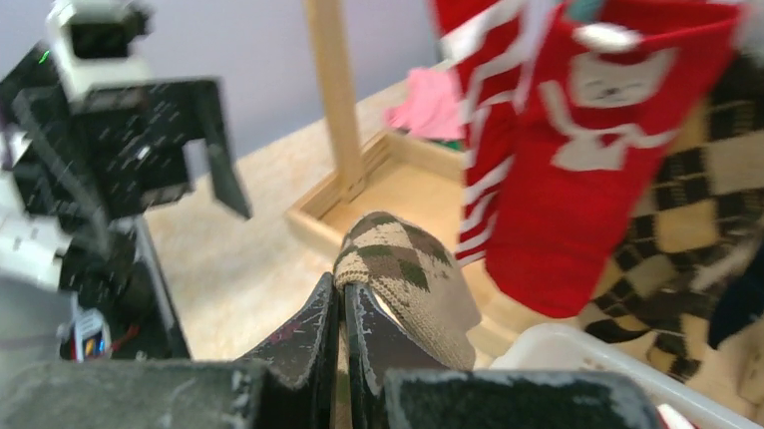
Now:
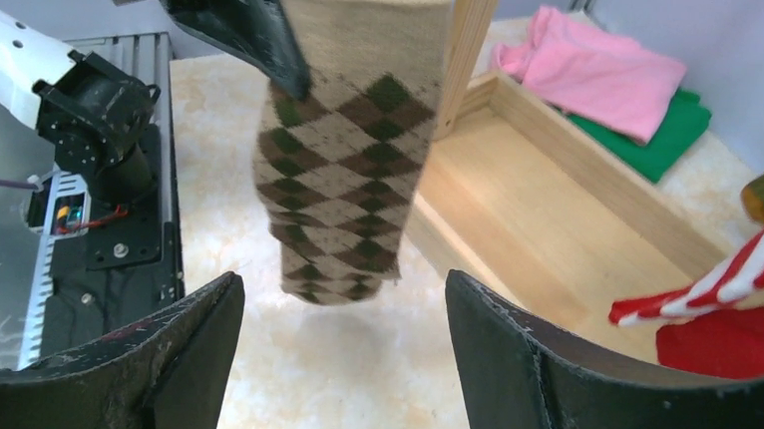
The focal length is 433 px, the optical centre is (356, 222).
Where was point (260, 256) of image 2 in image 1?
[247, 327]
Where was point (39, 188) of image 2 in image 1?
[67, 333]
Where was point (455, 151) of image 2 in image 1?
[374, 198]
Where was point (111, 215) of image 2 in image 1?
[127, 334]
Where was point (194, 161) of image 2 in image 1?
[180, 274]
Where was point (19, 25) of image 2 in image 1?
[30, 219]
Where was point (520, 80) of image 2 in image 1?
[407, 129]
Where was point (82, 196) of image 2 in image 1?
[101, 328]
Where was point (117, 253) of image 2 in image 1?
[139, 358]
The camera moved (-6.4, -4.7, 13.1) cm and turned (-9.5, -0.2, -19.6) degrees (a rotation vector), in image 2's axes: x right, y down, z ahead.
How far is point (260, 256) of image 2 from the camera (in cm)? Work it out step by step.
In image 1: (247, 327)
Lens distortion: small
Corrected for the turn = (247, 327) rotated by (9.5, 0.2, 19.6) degrees = (234, 213)
Parallax in y = 213 - 256 = -43 px
Pixels from centre = 213 - 222 = -9 px
Depth = (focal length · move down - pixels from centre · move ahead) / parallax = (433 · (-4.7) - (-9) · 13.1) / (-43) = (-2035.1 - (-117.9)) / (-43) = -1917.2 / (-43) = 44.6 cm
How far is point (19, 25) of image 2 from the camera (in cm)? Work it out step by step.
In image 1: (30, 219)
Lens distortion: small
Corrected for the turn = (30, 219) rotated by (9.5, 0.2, 19.6) degrees = (53, 34)
Parallax in x = 53 - 19 = 34 px
Pixels from centre = 53 - 356 = -303 px
Depth = (focal length · move right - pixels from centre · move ahead) / parallax = (433 · (-6.4) - (-303) · 13.1) / 34 = (-2771.2 - (-3969.3)) / 34 = 1198.1 / 34 = 35.2 cm
